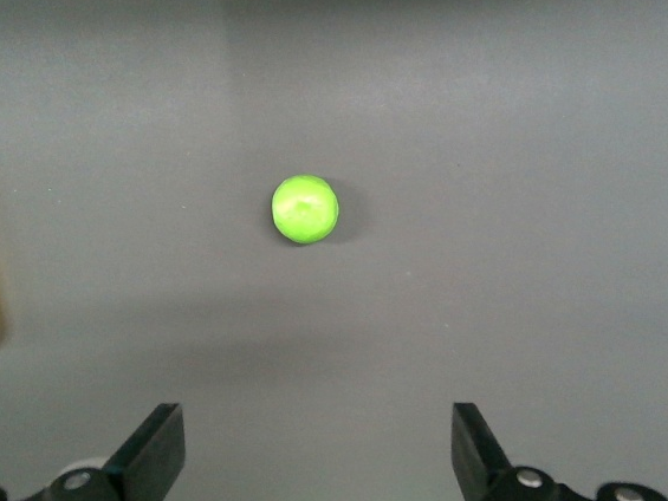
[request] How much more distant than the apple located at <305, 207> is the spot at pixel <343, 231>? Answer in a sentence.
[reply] It's 0.078 metres deeper.
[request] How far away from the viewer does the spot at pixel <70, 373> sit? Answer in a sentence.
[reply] Its depth is about 0.614 metres.
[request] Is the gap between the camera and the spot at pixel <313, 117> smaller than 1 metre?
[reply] Yes.
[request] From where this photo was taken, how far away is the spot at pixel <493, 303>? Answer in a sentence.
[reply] That's 0.585 metres.
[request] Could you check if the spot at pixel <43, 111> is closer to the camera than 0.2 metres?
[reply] No.
